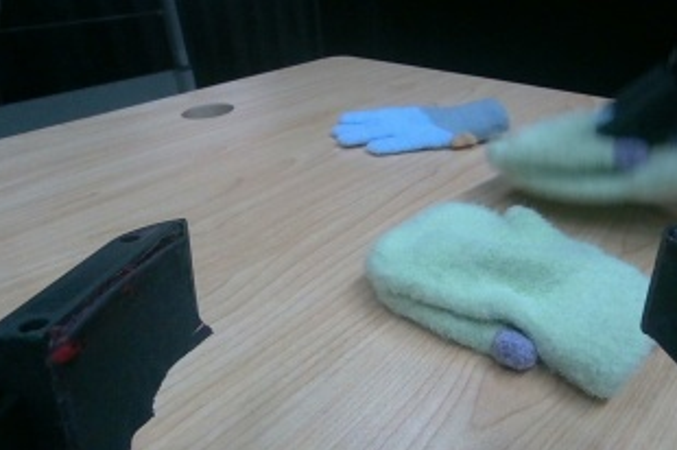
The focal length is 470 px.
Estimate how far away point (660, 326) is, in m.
0.089
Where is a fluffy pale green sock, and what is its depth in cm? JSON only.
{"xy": [477, 271], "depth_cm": 18.4}
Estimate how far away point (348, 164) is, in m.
0.330
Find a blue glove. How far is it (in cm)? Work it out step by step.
Location: (396, 129)
Endpoints: (335, 135), (507, 120)
Size in the image = sqrt((507 - 335)^2 + (135 - 120)^2) = 173 px
Real size ≈ 12.9 cm
Distance = focal length * real size / size in the image = 470 * 12.9 / 173 = 35.0 cm
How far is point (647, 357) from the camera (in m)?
0.171
